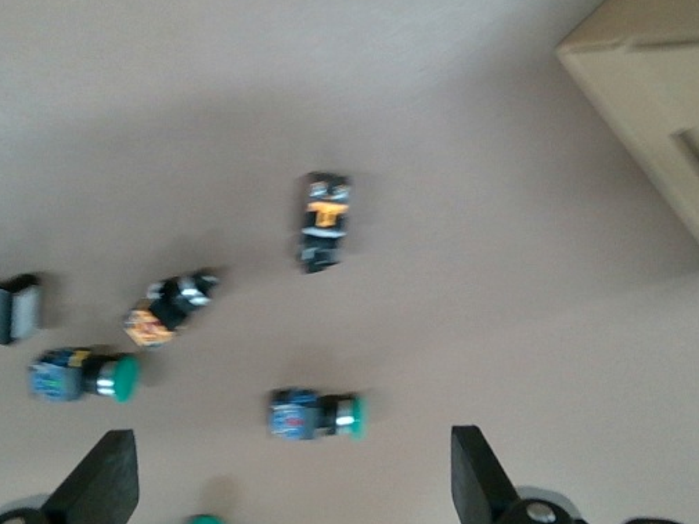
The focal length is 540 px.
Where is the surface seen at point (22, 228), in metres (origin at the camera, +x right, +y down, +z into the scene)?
(-0.261, -0.026, 0.415)

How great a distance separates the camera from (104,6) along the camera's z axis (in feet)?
1.199

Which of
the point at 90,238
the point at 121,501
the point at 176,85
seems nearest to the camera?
the point at 121,501

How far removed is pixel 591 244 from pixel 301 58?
0.920 ft

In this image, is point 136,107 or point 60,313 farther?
point 60,313

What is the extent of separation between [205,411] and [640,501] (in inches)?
17.18

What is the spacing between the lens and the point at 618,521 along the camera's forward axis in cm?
55.6

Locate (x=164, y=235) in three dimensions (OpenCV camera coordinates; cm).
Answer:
(-14.9, -2.1, 42.5)

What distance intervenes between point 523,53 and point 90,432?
0.488 metres

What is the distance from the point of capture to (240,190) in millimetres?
417

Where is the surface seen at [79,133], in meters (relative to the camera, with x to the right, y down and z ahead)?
(-0.205, -0.098, 0.394)

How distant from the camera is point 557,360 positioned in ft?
1.600

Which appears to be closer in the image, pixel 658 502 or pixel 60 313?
pixel 60 313

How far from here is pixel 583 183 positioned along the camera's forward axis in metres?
0.433

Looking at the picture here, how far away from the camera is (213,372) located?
469 mm

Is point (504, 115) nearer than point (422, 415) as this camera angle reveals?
Yes

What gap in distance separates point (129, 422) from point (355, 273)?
24.8 centimetres

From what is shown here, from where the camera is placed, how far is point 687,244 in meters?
0.458

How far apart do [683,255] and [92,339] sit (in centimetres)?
50.8

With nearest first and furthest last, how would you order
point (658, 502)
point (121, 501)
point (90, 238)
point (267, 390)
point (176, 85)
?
point (121, 501) < point (176, 85) < point (90, 238) < point (267, 390) < point (658, 502)

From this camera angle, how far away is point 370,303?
45.7 centimetres

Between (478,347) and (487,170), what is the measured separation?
0.515ft

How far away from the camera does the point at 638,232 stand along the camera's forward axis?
0.451m
